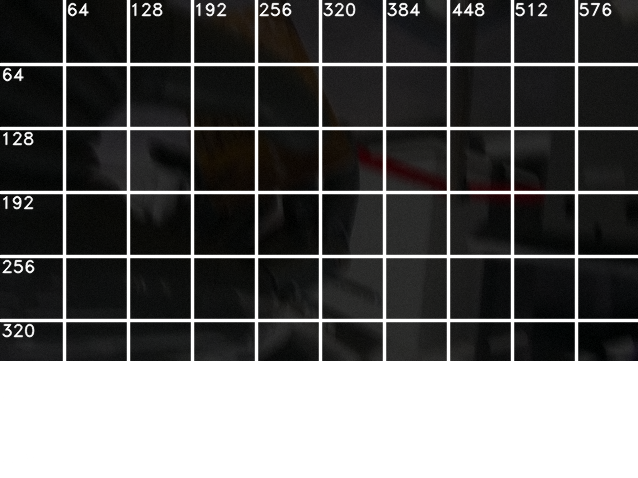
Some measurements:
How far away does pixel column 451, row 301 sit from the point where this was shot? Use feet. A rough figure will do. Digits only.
10

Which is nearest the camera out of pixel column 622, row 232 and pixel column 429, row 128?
pixel column 622, row 232

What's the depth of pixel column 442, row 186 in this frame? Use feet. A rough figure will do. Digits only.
4

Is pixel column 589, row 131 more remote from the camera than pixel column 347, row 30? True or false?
False

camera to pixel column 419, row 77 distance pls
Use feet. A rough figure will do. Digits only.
7

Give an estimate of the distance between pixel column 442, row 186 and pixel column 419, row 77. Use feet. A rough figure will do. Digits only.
4

